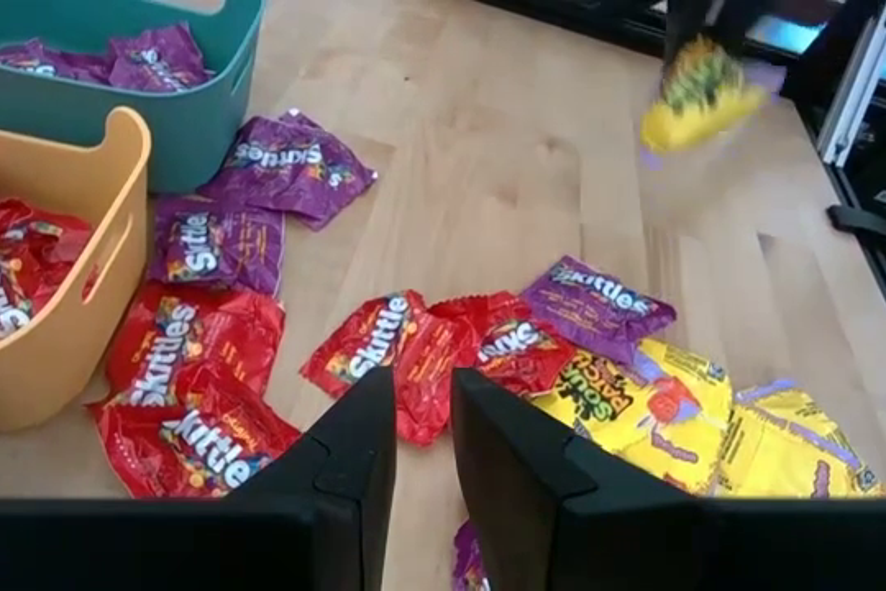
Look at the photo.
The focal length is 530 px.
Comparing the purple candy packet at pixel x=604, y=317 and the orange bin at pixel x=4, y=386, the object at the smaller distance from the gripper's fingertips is the orange bin.
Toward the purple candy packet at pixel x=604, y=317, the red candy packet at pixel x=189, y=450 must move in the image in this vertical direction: up.
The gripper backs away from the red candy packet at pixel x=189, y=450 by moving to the right.
